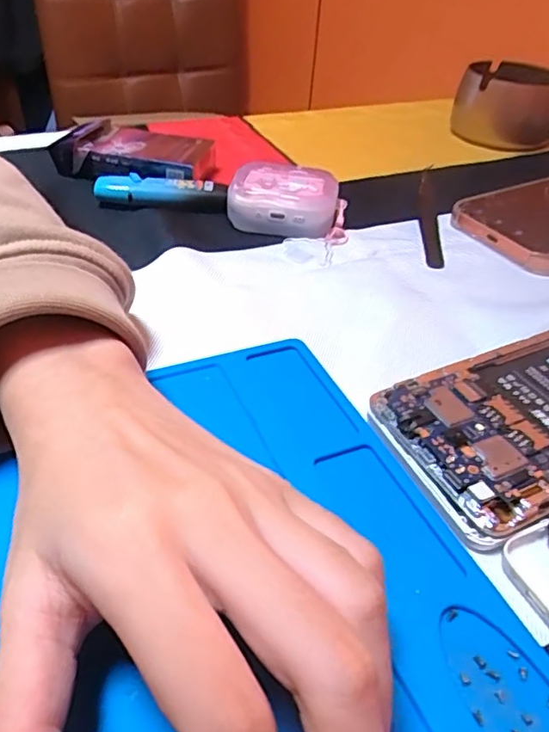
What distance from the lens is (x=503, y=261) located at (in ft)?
1.114

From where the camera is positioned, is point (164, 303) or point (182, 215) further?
point (182, 215)

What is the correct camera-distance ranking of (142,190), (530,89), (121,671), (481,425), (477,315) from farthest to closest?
(530,89) > (142,190) > (477,315) > (481,425) > (121,671)

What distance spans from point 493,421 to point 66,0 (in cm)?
117.7

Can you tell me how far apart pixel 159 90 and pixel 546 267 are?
1092mm

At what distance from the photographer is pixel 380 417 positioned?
221 millimetres

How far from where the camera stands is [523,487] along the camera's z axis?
0.630 ft

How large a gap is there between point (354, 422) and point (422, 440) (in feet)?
0.100

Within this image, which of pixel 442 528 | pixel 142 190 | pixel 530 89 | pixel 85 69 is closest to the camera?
pixel 442 528

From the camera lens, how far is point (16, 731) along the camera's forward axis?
111 millimetres

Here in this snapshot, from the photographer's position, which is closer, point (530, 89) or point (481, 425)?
point (481, 425)

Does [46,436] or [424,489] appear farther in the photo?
[424,489]

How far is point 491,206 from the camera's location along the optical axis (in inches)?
15.02

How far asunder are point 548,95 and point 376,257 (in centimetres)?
26.9

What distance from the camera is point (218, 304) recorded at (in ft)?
1.000

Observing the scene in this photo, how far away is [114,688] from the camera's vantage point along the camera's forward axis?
146 mm

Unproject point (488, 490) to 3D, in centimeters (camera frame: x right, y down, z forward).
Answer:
(7.0, 4.1, 18.9)

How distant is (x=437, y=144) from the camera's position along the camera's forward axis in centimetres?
52.6

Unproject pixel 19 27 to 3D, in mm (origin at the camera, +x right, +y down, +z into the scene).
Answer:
(-545, -720, 1218)

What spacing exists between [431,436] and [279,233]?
18.3 centimetres

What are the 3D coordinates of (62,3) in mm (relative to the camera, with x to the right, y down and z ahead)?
(-386, -658, 1042)

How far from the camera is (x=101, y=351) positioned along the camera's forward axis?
192 millimetres

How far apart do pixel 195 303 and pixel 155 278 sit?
0.085 ft
